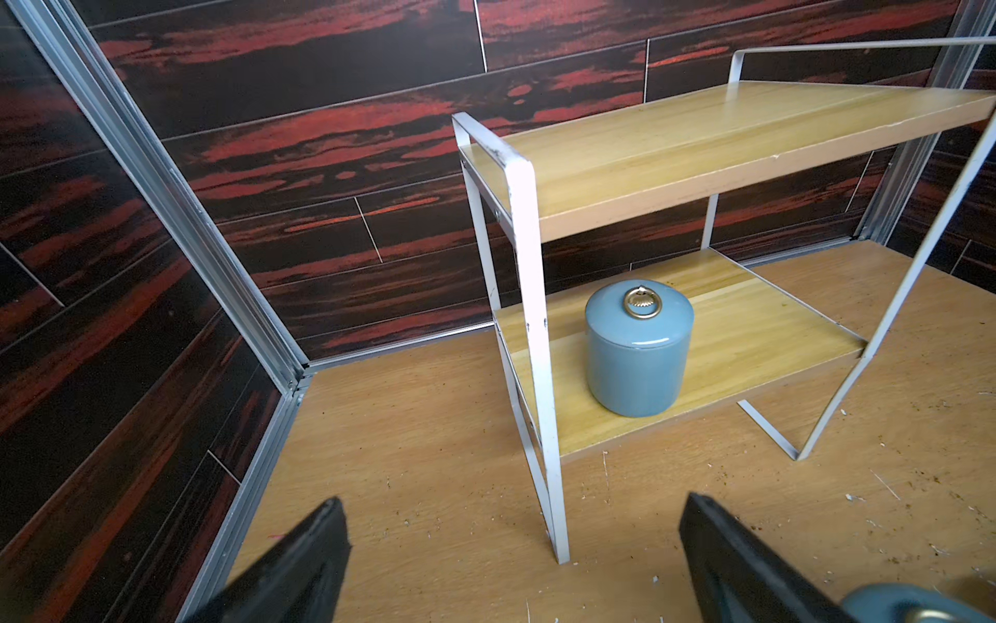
- lateral correction for the blue canister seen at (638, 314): Right.
- the shelf leg seen at (869, 351) L/R of the gripper: Right.
- the shelf leg seen at (869, 351) distance along gripper axis: 18.1 centimetres.
- tool tip to the blue canister along axis: 14.5 centimetres.
